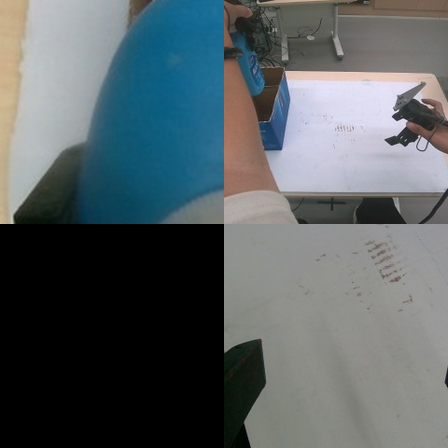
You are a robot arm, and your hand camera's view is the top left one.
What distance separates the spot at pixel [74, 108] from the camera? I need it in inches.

About 18 in.

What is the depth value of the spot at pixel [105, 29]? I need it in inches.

About 18 in.

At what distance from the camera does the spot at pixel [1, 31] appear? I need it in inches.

About 19 in.

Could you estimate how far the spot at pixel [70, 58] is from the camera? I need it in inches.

About 18 in.

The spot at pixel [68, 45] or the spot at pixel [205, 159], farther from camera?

The spot at pixel [68, 45].

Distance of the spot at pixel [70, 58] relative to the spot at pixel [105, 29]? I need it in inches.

About 2 in.

